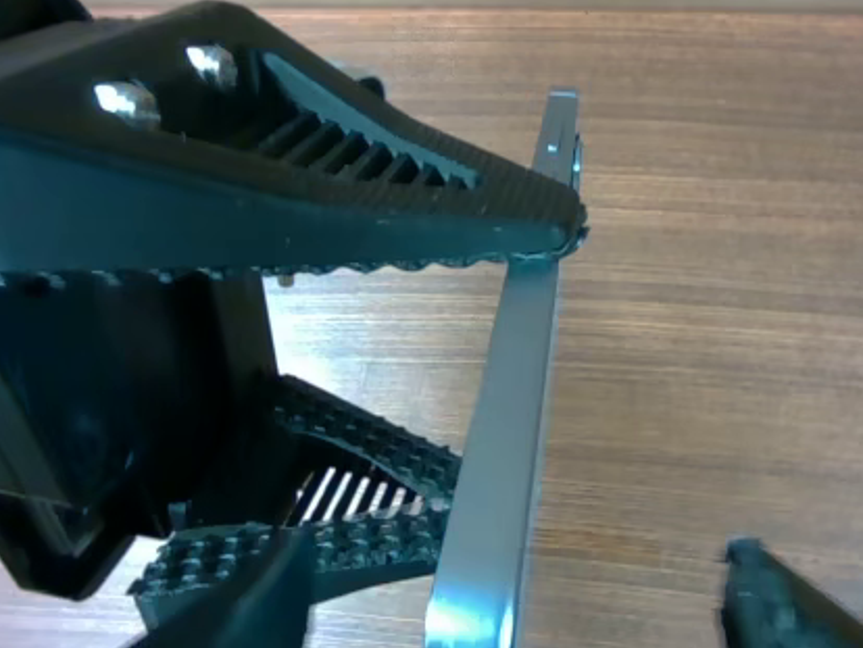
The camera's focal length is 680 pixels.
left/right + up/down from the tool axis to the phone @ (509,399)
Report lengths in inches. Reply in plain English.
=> Along its own axes, the gripper should go toward the phone @ (509,399) by 0.0 inches left and 0.8 inches up.
